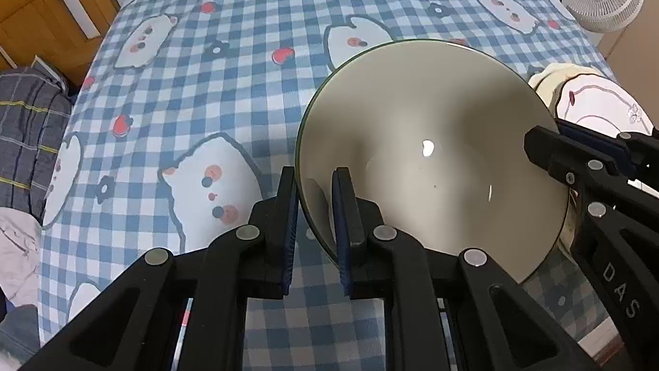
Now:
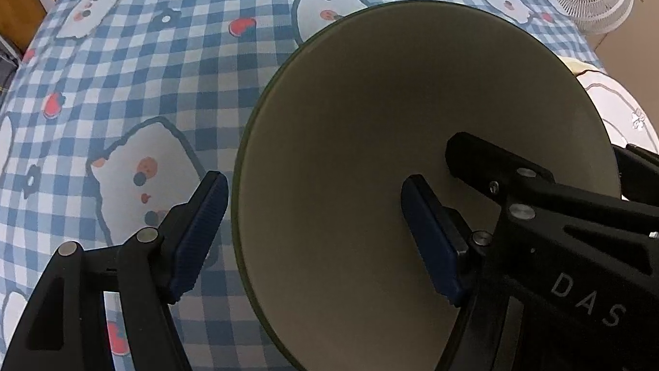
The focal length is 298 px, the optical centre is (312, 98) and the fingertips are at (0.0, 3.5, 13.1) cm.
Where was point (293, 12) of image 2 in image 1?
[324, 41]
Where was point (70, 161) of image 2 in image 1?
[143, 171]
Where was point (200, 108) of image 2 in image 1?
[254, 124]
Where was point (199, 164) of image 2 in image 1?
[256, 168]
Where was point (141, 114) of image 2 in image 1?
[205, 131]
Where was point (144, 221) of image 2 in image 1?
[212, 214]
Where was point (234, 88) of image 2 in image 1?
[280, 107]
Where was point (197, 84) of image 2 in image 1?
[250, 105]
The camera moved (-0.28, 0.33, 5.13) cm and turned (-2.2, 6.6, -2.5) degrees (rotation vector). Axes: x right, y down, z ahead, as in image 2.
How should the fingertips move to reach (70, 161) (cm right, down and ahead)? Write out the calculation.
In image 1: (143, 171)
Lens distortion: too large to triangulate
Depth by eye ≈ 15.7 cm
Right of the camera ≈ -17.3 cm
Down from the camera ≈ 4.5 cm
Offset = (right, down, depth) - fingertips = (-17.3, 4.5, 15.7) - (0.0, 3.5, 13.1) = (-17.3, 1.0, 2.6) cm
Between the fingers? no
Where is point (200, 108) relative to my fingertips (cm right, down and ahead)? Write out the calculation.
In image 1: (254, 124)
Lens distortion: too large to triangulate
Depth by eye ≈ 18.9 cm
Right of the camera ≈ -7.5 cm
Down from the camera ≈ 0.7 cm
Offset = (right, down, depth) - fingertips = (-7.5, 0.7, 18.9) - (0.0, 3.5, 13.1) = (-7.5, -2.8, 5.8) cm
Between the fingers? no
